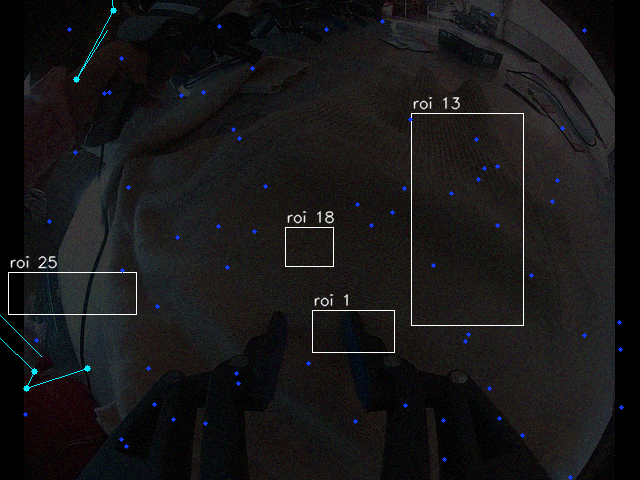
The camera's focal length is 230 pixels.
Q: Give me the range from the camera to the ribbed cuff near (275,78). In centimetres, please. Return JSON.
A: {"result_cm": 19.8}
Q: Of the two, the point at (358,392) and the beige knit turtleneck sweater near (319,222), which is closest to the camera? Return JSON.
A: {"result": "point at (358,392)"}
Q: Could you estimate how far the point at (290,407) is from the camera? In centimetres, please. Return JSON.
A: {"result_cm": 9.4}
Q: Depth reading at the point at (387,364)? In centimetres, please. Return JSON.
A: {"result_cm": 7.2}
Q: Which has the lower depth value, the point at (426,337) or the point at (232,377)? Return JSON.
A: {"result": "point at (232,377)"}
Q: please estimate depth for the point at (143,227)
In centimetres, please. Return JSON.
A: {"result_cm": 14.8}
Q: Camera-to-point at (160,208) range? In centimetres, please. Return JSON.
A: {"result_cm": 15.3}
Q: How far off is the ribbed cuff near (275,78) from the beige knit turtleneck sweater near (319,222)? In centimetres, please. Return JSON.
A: {"result_cm": 20.6}
